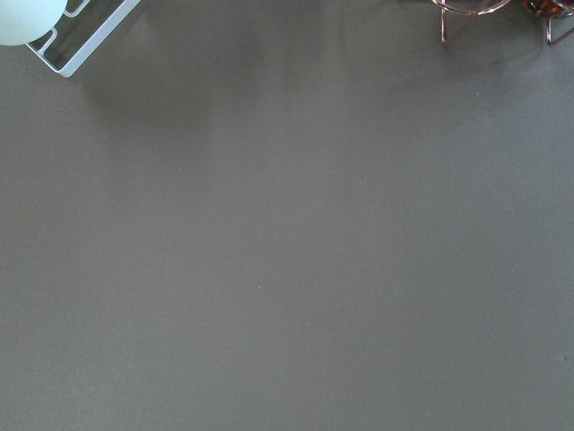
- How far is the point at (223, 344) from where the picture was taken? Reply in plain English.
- It's 36.2 centimeters away.
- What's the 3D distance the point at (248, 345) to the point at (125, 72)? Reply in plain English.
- Roughly 26.0 centimeters.
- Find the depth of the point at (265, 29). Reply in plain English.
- Roughly 36.0 centimeters.
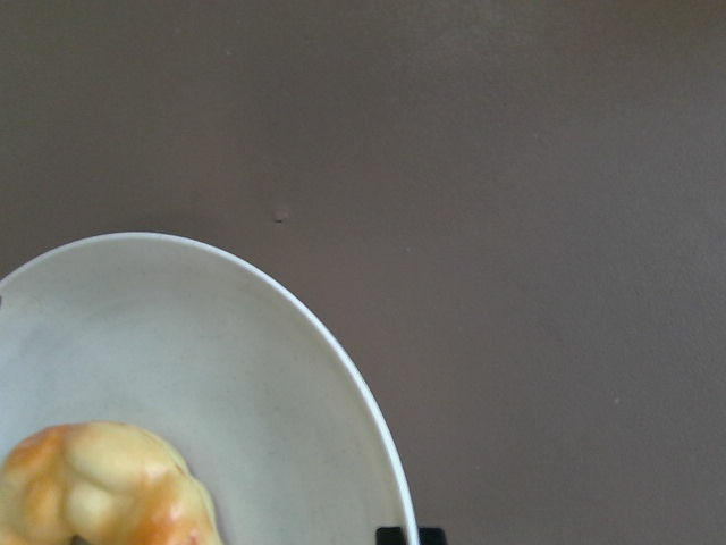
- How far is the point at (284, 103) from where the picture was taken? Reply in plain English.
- It's 18.3 centimeters away.
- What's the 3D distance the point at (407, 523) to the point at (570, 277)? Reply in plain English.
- Roughly 8.7 centimeters.
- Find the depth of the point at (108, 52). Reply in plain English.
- Roughly 19.9 centimeters.
